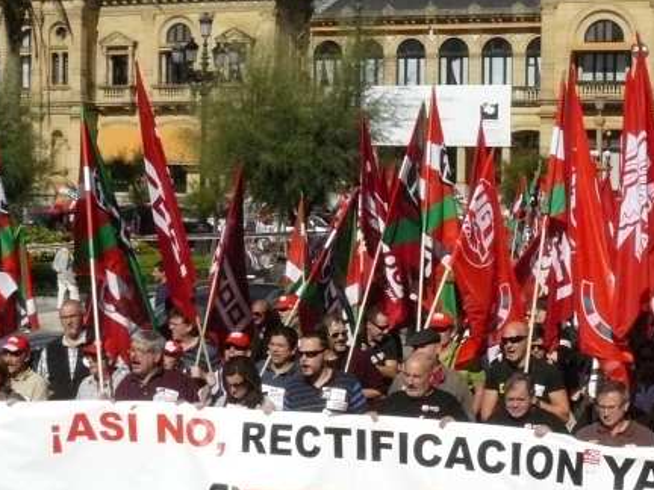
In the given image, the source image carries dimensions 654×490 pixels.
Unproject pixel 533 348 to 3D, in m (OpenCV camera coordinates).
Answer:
(1.67, 0.84, 12.36)

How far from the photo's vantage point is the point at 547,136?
7521cm

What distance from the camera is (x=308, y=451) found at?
27.4 feet

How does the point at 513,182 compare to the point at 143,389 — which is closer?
the point at 143,389

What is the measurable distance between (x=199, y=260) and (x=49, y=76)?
40.5m

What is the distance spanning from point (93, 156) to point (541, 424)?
4.19 metres

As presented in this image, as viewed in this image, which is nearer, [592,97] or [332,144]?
[332,144]

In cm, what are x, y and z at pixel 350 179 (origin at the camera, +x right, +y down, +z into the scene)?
(57, -159, 3721)

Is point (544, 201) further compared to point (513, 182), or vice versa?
point (513, 182)

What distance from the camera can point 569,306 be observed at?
42.5 ft

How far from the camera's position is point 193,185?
6085cm

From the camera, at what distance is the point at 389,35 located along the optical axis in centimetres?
7953

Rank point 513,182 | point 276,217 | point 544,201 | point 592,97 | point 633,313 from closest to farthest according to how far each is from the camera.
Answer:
point 633,313 < point 544,201 < point 276,217 < point 513,182 < point 592,97

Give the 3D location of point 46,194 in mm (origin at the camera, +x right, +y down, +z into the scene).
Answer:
(-7349, -1327, 40753)

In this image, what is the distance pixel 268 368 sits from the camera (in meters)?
9.78

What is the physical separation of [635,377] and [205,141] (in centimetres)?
2964

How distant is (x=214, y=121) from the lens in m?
38.8

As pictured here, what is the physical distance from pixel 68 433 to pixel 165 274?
8.38 ft

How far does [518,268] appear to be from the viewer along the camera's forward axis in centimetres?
1670

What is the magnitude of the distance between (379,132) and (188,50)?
11734 mm

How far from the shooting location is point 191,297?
1123 centimetres

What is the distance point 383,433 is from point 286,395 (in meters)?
1.25

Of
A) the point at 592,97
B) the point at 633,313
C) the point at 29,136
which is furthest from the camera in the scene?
the point at 592,97
